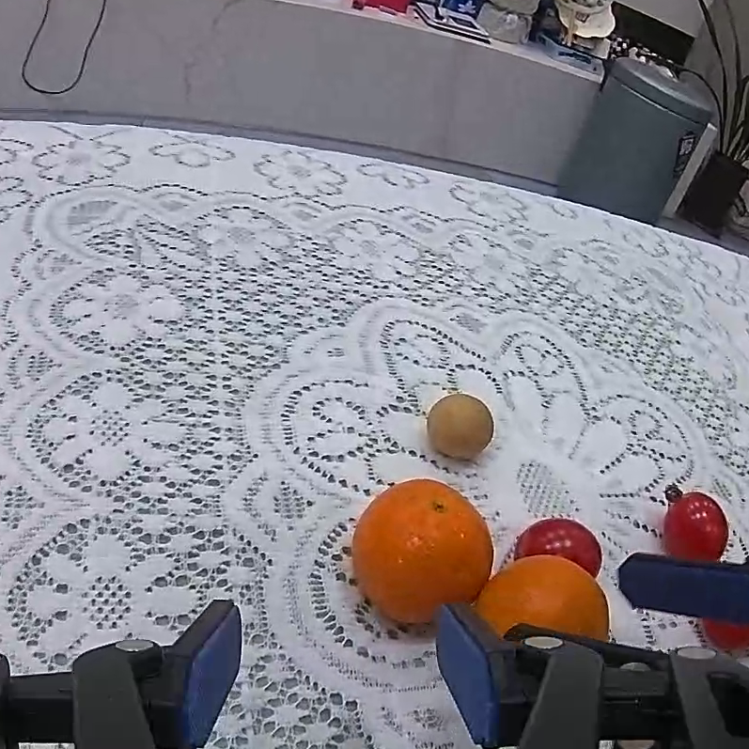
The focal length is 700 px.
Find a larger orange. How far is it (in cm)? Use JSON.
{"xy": [419, 548], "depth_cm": 20.9}
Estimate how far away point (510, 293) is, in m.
0.391
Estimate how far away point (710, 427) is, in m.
0.357
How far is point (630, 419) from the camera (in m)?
0.340
